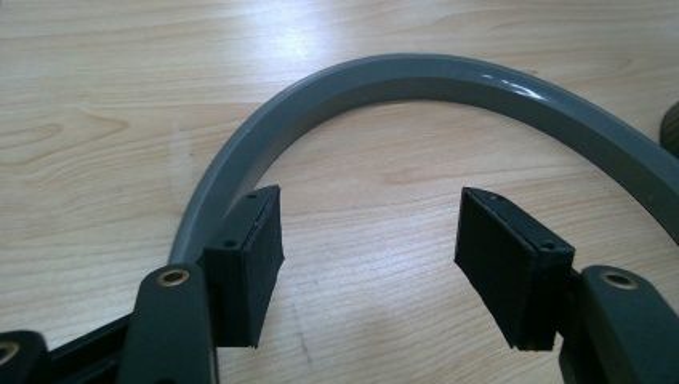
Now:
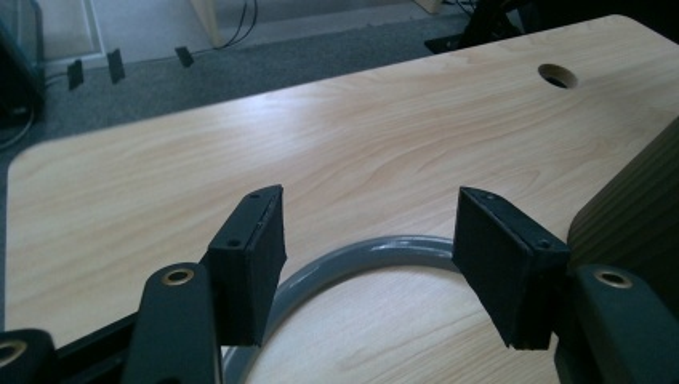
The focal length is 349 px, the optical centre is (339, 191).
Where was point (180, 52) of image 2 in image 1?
out of view
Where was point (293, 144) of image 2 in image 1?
out of view
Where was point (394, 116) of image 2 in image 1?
out of view
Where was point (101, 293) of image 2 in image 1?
[109, 52]
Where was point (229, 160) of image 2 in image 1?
out of view
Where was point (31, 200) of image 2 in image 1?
out of view
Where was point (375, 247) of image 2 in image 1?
[444, 63]
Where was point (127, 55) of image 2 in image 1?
out of view
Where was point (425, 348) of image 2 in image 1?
[488, 184]
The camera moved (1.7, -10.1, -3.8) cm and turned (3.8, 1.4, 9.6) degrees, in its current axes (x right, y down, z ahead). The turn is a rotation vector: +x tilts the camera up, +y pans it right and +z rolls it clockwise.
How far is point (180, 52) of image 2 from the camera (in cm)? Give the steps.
In image 1: out of view, so can't triangulate
Depth: about 144.9 cm
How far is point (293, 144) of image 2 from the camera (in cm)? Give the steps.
In image 1: out of view, so can't triangulate
Depth: about 30.4 cm
